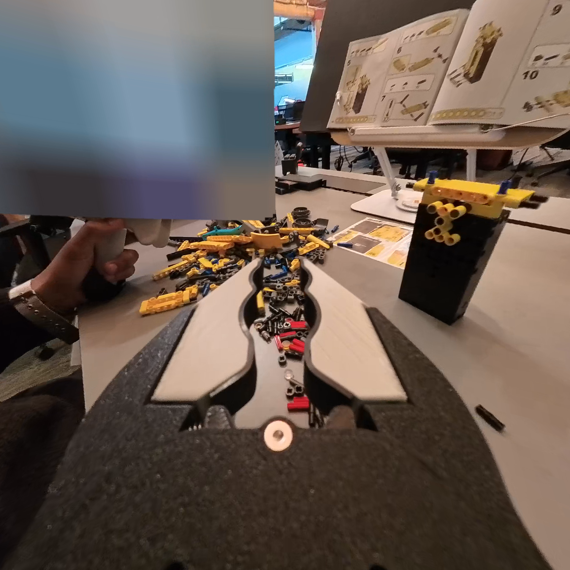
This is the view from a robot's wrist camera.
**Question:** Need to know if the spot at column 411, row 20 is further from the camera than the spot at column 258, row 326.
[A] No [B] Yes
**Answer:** B

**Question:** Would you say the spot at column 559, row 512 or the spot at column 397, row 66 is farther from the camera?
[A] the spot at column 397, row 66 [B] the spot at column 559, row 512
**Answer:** A

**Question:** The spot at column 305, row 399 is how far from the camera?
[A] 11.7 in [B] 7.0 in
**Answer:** B

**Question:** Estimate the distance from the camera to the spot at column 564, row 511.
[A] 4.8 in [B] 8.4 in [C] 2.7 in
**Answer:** A

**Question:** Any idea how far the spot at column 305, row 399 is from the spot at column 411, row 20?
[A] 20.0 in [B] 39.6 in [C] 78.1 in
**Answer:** A

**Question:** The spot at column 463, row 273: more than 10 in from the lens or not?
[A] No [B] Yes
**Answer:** A

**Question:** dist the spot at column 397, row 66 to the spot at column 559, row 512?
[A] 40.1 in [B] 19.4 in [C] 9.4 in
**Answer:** B

